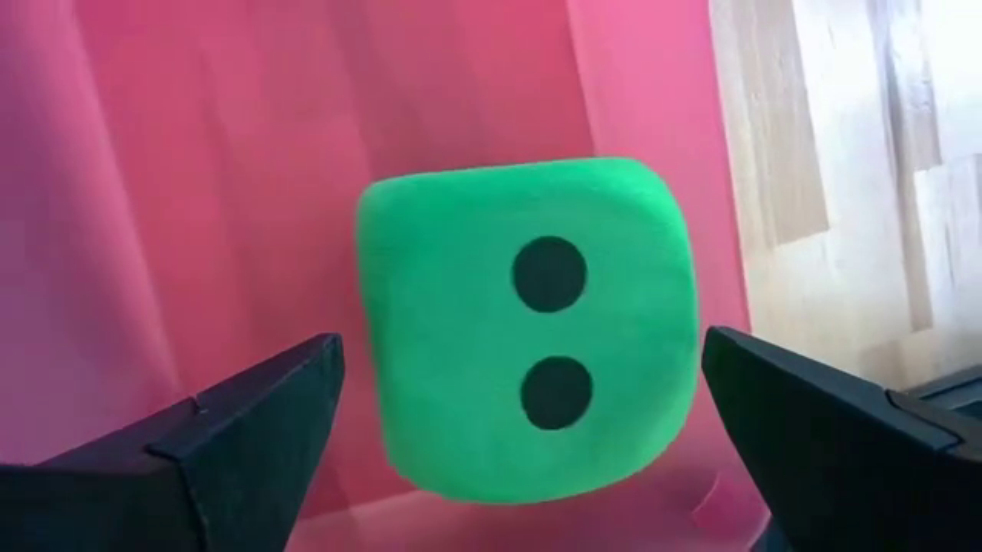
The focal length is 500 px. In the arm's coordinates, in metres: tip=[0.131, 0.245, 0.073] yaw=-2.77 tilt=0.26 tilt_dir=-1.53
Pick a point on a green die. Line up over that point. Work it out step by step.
Green die: at (527, 258)
Spot straight below the gripper: (536, 357)
Gap right in the image ~ -0.002 m
Gap up in the image ~ 0.021 m
Image right, in the arm's axes = (cos(yaw), sin(yaw)) = (cos(-2.77), sin(-2.77)) = (-0.932, -0.363)
Image up, in the arm's axes = (-sin(yaw), cos(yaw)) = (0.363, -0.932)
Move = gap right * image right + gap up * image up = -0.002 * (-0.932, -0.363) + 0.021 * (0.363, -0.932) = (0.009, -0.019) m
New position = tip + move = (0.131, 0.245) + (0.009, -0.019) = (0.140, 0.226) m
Length of the move = sqrt(0.009**2 + (-0.019)**2) = 0.021 m
Lined up to begin with (within 0.02 m)? 0.021 >= 0.02, so no
